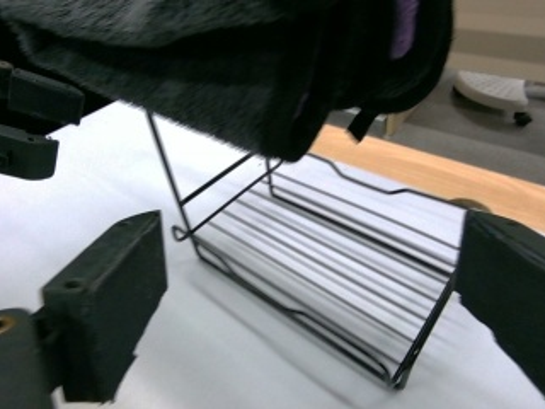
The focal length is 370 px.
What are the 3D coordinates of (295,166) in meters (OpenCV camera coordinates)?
(0.027, -0.045, 0.435)

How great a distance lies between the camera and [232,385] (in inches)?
9.81

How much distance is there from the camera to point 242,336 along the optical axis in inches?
10.86

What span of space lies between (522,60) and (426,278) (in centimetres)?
118.6

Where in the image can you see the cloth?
(215, 58)

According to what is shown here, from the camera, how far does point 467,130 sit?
1.546 meters

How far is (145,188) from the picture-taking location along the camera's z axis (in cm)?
43.2

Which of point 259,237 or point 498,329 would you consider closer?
point 498,329

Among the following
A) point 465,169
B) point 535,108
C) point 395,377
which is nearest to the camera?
point 395,377

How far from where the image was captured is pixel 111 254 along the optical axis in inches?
2.92

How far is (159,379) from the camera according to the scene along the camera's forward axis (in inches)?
10.15

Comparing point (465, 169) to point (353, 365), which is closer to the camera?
point (353, 365)

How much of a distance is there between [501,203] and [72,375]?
0.409 m

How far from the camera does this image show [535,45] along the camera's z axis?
1098mm

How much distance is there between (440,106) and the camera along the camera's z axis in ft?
5.622

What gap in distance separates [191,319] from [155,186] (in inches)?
7.60

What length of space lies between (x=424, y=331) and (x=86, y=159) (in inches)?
18.04

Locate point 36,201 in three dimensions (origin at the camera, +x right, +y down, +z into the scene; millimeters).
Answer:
(-275, -3, 433)
